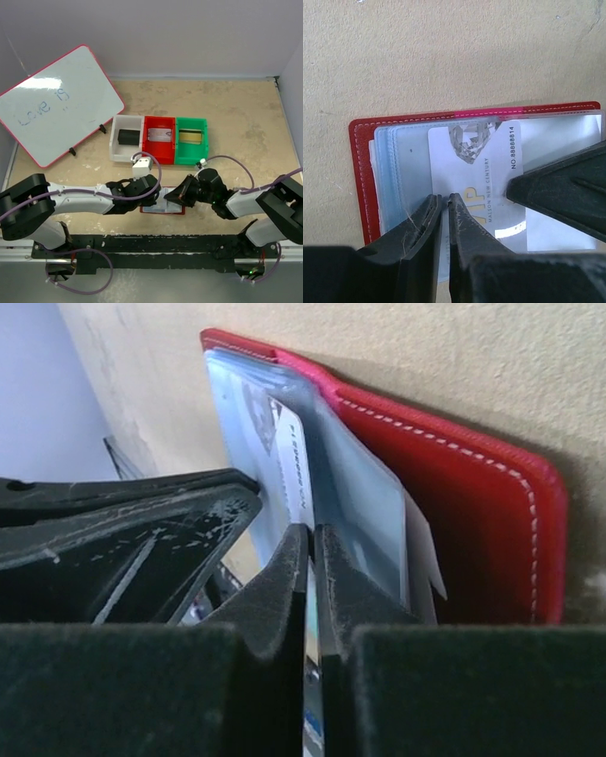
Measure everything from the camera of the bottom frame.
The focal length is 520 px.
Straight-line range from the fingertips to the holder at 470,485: 0.06 m.
